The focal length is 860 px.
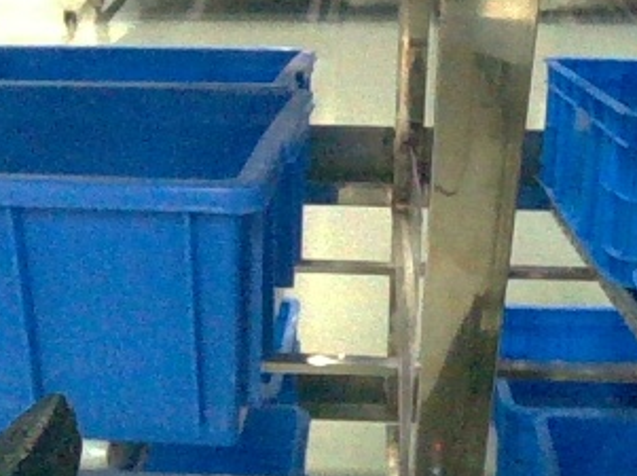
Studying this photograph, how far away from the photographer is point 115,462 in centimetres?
54.7

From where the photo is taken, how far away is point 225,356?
514mm

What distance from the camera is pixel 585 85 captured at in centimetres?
89.4

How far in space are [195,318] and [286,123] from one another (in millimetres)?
200

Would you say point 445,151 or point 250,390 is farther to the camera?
point 250,390

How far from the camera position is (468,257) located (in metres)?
0.384

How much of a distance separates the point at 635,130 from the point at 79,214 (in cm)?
48.6

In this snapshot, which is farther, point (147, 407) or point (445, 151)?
point (147, 407)

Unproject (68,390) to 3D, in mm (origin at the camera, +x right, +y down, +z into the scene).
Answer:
(-151, 93, 530)

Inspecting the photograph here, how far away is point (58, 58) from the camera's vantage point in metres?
1.119

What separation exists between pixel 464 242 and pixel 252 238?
0.552 feet

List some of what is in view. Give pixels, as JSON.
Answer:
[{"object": "steel post", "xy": [481, 132]}]

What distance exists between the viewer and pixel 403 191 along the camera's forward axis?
1160 mm

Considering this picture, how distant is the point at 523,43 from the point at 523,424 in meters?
0.770

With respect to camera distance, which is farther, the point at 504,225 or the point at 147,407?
the point at 147,407

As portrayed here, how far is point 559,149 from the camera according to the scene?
3.377 ft

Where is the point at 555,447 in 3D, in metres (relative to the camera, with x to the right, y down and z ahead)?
(0.286, 0.253, 1.021)

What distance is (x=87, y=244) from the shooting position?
49.2 cm
